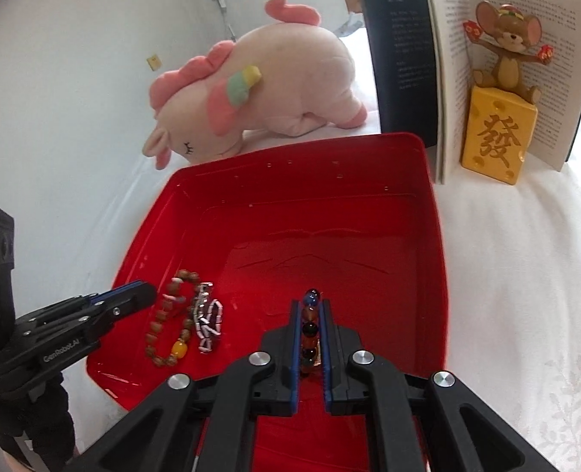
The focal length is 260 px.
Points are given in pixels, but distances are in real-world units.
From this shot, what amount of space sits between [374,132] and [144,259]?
0.966 feet

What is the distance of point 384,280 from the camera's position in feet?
0.601

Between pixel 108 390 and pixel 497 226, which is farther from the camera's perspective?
pixel 497 226

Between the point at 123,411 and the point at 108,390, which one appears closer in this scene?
the point at 108,390

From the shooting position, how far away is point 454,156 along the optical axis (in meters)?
0.201

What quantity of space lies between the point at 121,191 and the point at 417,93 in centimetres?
56.7

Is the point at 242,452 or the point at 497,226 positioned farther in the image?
the point at 497,226

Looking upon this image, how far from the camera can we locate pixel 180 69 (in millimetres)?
260

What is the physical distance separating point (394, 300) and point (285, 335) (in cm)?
11.2

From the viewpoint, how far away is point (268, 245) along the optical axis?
24.3 cm

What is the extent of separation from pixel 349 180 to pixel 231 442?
214 mm

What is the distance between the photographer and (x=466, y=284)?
155 millimetres

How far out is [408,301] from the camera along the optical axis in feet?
0.545

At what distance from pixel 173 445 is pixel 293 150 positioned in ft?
0.687

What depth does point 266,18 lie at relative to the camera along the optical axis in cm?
116.3

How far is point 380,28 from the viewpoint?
147mm

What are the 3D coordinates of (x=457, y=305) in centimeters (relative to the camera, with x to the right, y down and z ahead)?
(11.4, 4.8, 15.0)

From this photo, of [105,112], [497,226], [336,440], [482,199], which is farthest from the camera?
[105,112]

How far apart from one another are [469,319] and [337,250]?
0.387 feet

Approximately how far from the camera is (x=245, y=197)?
0.276 m

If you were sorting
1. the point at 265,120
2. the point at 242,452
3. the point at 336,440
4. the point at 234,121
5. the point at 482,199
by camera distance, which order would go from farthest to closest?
the point at 265,120
the point at 234,121
the point at 482,199
the point at 336,440
the point at 242,452

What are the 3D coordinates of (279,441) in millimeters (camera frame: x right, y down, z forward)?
(-10, 139, 138)

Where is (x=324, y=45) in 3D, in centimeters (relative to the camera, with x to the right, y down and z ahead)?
(3.5, -21.7, 23.9)
